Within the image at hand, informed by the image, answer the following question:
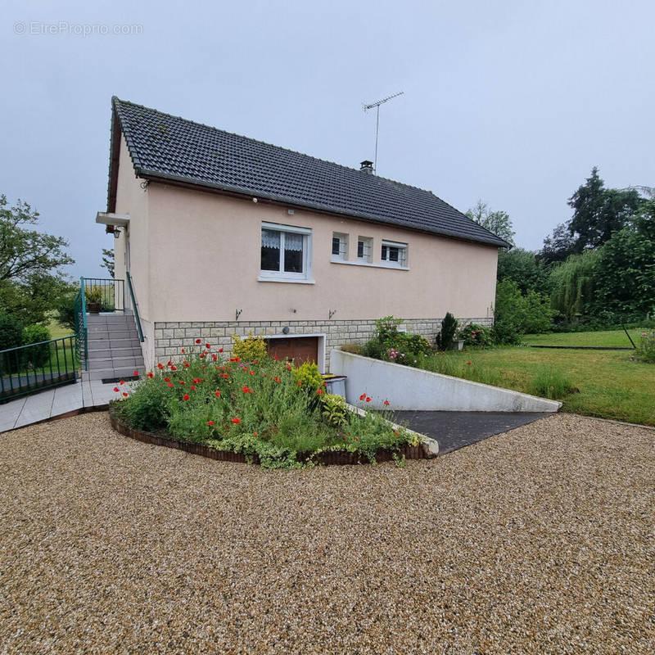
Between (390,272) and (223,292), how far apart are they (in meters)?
5.27

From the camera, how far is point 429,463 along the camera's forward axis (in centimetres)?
411

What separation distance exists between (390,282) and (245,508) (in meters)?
8.87

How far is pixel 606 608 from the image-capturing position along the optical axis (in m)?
2.09

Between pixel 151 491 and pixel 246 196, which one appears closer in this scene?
pixel 151 491

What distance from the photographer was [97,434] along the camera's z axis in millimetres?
5125

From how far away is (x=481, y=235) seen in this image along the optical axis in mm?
13531

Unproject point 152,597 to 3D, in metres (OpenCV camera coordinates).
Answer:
(-1.06, 1.64, 2.18)

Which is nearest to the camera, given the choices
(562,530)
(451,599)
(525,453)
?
(451,599)

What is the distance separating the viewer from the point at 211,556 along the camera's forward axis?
255cm

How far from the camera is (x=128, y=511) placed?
3145 millimetres

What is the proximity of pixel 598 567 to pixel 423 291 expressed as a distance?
10.1 meters

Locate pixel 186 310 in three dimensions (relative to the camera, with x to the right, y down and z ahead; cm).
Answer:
(-303, -36, 773)

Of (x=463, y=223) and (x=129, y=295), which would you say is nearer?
(x=129, y=295)

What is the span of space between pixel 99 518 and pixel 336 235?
8.77m

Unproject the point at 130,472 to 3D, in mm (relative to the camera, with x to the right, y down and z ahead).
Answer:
(-2149, 1577, 3930)

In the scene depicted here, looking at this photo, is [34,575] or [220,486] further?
[220,486]

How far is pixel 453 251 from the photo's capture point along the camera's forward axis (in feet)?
42.0

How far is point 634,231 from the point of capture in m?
22.0

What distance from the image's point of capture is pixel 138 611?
2.08 metres

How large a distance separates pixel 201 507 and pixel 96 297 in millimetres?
14589

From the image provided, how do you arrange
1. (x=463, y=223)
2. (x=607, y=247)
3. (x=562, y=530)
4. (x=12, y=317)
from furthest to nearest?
(x=607, y=247) → (x=463, y=223) → (x=12, y=317) → (x=562, y=530)

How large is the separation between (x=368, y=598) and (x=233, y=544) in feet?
3.50
